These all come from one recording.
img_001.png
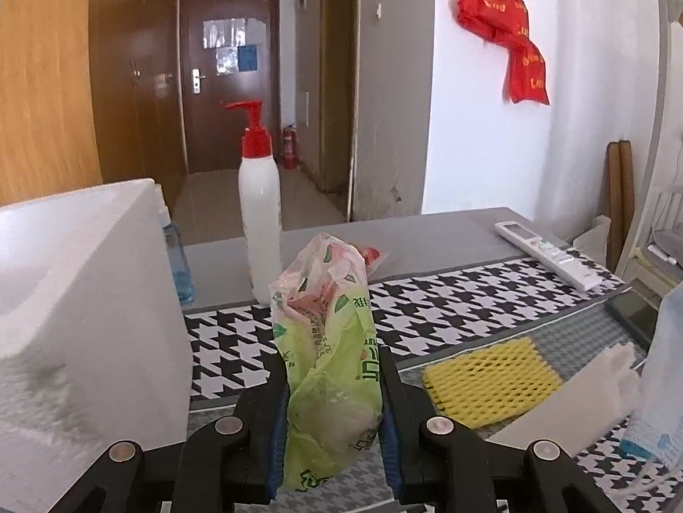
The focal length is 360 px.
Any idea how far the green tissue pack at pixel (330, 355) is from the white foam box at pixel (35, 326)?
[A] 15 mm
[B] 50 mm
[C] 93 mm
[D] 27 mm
C
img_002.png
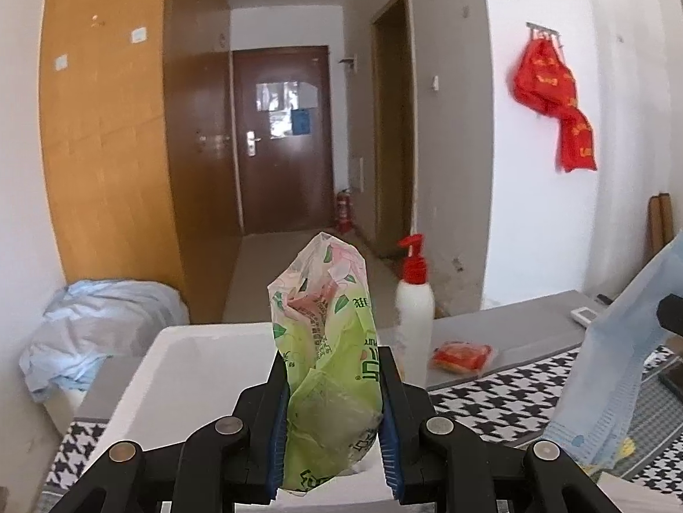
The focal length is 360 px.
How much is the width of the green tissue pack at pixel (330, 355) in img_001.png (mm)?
28 mm
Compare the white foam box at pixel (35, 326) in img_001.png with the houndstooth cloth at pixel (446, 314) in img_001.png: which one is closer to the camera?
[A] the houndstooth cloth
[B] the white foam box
B
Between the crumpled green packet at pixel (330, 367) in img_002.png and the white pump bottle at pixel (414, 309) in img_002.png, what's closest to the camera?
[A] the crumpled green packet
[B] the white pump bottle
A
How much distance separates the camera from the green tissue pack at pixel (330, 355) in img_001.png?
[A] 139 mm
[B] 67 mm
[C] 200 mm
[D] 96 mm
D
